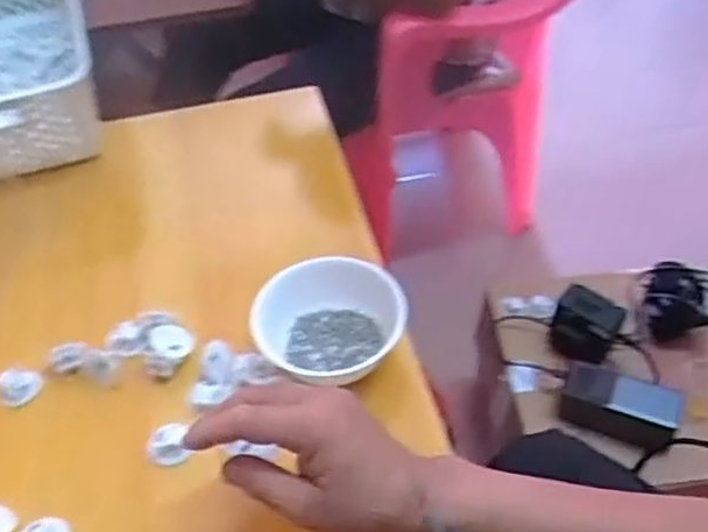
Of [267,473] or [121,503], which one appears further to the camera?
[121,503]

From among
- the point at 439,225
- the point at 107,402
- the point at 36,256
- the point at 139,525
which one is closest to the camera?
the point at 139,525

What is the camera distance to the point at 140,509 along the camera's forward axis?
21.47 inches

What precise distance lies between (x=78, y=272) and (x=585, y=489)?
21.90 inches

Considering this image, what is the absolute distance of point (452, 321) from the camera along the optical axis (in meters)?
1.148

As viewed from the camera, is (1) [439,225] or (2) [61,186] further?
(1) [439,225]

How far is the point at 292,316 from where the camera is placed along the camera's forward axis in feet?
2.037

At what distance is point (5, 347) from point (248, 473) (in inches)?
16.92

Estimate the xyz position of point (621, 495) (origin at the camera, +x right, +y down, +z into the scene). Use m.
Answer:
(0.159, 0.137, 0.446)

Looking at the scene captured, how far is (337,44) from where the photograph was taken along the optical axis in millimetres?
1158

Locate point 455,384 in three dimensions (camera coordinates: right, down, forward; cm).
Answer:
(15.8, 18.4, 117.3)

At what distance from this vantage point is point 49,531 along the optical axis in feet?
1.707

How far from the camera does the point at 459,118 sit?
1.228 m

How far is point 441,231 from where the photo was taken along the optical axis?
1.572 m

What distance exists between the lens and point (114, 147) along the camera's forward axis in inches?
32.62

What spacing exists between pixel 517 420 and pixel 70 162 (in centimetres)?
59.4

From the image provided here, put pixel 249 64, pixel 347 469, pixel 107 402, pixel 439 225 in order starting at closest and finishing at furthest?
pixel 347 469, pixel 107 402, pixel 249 64, pixel 439 225

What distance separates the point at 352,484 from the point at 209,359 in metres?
0.204

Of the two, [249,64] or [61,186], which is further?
[249,64]

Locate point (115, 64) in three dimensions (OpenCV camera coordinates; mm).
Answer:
(-433, -367, 1410)

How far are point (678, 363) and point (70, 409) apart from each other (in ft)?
2.174

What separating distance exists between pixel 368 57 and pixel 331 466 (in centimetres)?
85.8

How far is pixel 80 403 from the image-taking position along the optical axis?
1.948 feet
